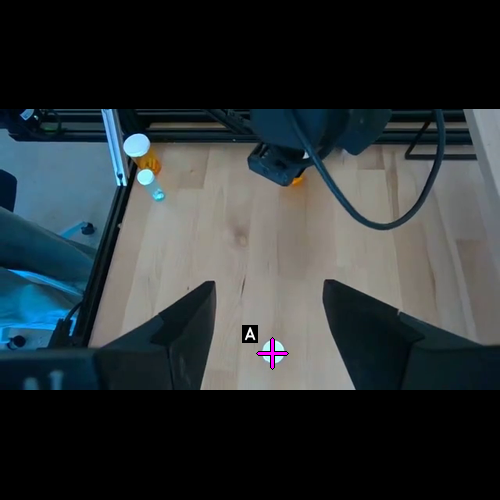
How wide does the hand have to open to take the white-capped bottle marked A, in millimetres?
28
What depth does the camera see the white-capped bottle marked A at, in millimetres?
305
